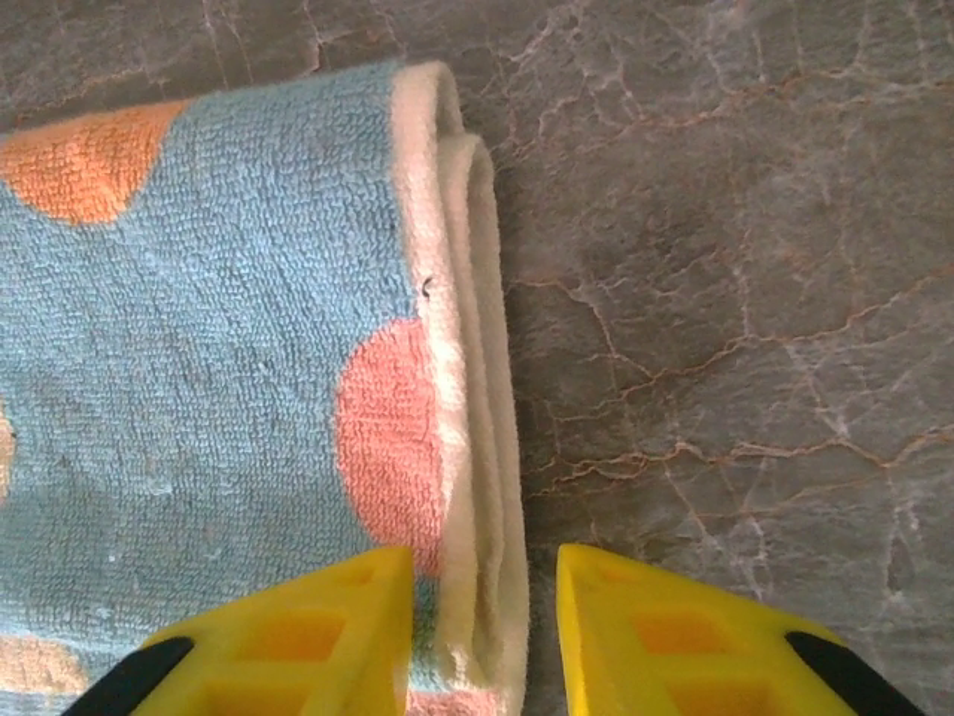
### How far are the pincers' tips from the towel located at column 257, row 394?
2.1 inches

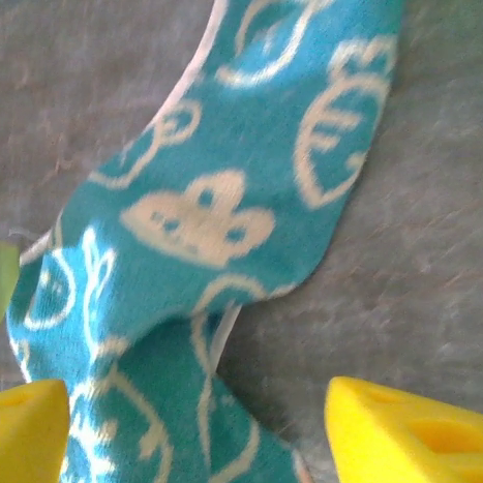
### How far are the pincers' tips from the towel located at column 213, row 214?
3.4 inches

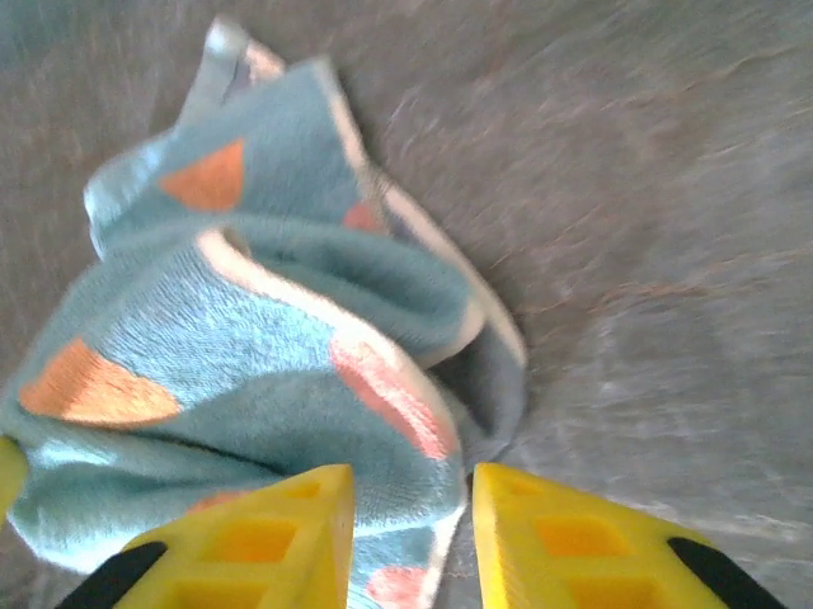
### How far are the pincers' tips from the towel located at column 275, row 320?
2.3 inches

